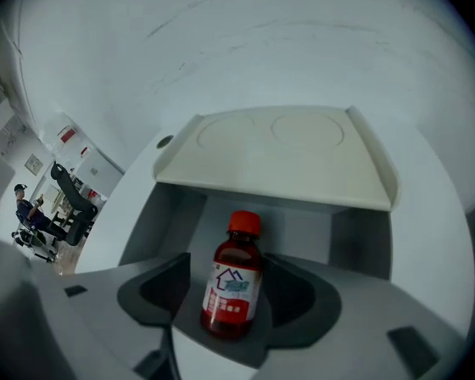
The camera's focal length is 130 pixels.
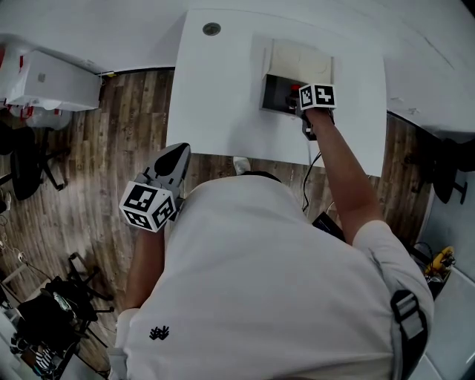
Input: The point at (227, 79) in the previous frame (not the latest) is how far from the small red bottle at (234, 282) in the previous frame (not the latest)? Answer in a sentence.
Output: The distance separating the small red bottle at (234, 282) in the previous frame (not the latest) and the point at (227, 79) in the previous frame (not the latest) is roughly 15.2 inches.
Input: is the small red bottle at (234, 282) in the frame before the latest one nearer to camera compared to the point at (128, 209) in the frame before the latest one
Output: Yes
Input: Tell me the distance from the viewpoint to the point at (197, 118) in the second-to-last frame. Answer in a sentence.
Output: From where the picture was taken, the point at (197, 118) in the second-to-last frame is about 7.5 inches away.
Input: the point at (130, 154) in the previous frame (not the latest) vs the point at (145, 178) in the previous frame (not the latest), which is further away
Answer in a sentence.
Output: Given the point at (130, 154) in the previous frame (not the latest) and the point at (145, 178) in the previous frame (not the latest), the farther one from the lens is the point at (130, 154) in the previous frame (not the latest).
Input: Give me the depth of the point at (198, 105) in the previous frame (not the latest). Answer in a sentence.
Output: The point at (198, 105) in the previous frame (not the latest) lies at roughly 13.3 inches from the camera.
